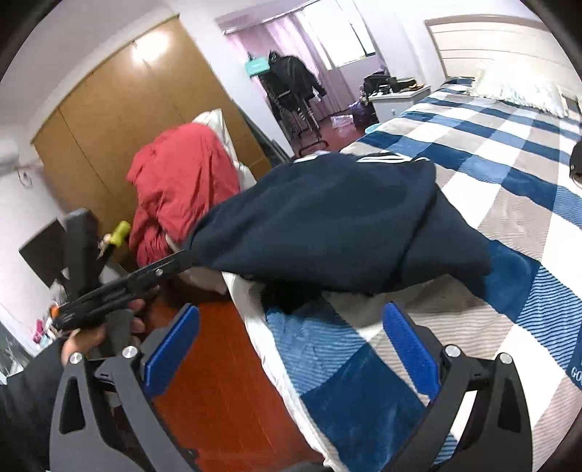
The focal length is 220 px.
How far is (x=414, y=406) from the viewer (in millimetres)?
181

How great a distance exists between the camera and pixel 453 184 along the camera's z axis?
430 mm

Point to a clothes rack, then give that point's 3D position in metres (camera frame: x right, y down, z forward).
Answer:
[295, 87], at (0.030, -1.752, 2.064)

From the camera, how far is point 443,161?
0.512m

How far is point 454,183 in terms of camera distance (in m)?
0.433

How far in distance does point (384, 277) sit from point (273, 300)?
218 mm

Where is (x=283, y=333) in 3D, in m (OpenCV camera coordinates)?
(-0.014, 0.139, 0.323)

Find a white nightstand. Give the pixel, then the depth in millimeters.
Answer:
(397,98), 1384 millimeters

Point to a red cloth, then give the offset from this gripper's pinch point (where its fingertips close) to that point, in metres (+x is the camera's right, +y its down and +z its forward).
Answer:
[178, 182], offset (-0.520, -0.317, 0.768)

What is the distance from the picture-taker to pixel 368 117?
2.429m

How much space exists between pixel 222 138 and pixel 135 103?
40.90 inches

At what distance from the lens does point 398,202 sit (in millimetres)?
292

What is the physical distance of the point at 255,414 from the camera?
0.701 m

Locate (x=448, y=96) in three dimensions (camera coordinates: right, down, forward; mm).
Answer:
(947, -895, 874)

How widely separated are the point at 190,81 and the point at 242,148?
0.810 meters

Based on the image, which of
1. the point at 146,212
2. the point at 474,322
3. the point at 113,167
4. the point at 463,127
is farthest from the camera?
the point at 113,167

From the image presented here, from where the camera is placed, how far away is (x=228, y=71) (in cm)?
171.9

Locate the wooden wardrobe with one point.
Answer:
(109, 109)

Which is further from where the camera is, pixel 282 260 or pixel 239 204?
pixel 239 204

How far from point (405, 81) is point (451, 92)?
0.641 metres

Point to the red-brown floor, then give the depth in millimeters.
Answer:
(218,381), 881 millimeters
